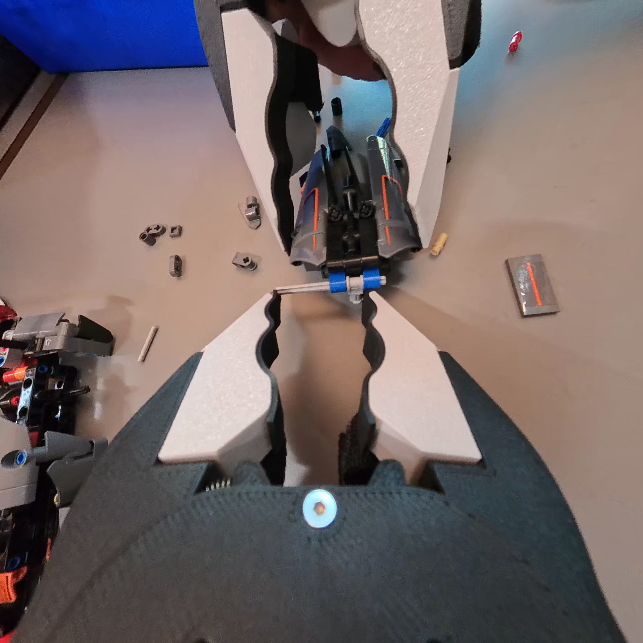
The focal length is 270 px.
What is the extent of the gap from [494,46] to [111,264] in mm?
314

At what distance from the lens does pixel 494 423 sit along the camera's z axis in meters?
0.07

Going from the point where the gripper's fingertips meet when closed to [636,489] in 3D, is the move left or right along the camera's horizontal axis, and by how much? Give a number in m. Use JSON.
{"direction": "right", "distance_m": 0.129}

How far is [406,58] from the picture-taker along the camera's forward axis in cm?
9.4

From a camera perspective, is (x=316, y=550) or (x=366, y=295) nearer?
(x=316, y=550)

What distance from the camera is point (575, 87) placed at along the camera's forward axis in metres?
0.16

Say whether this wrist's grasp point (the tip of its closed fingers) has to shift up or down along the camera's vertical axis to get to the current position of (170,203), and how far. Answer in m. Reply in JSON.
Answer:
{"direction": "up", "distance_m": 0.076}

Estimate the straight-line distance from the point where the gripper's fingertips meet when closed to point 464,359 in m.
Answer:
0.08

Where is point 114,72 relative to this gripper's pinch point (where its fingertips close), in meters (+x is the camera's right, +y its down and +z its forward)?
(-0.210, -0.237, 0.122)

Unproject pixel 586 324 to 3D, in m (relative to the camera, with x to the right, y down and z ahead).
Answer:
(0.128, 0.001, 0.130)

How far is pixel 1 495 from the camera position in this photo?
12.1 centimetres

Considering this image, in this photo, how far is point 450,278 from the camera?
0.15 metres

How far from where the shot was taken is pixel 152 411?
2.82 inches

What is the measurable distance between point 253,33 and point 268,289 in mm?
115

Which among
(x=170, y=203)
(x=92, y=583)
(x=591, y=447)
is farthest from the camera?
(x=170, y=203)

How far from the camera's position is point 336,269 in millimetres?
131

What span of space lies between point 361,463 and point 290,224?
0.13 m

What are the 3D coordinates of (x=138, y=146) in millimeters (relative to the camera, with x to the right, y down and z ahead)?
(-159, -152, 235)

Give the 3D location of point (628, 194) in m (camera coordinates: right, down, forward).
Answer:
(0.161, -0.067, 0.142)

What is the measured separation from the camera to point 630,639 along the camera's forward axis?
0.328 ft

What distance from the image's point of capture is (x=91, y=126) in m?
0.26

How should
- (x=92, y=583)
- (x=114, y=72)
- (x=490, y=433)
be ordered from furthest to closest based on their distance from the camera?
(x=114, y=72) > (x=490, y=433) > (x=92, y=583)

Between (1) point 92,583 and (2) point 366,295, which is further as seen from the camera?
(2) point 366,295

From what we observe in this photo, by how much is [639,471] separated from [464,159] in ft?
0.58

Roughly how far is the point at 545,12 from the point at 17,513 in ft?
1.43

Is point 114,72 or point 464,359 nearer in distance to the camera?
point 464,359

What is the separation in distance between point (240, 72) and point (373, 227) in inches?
3.50
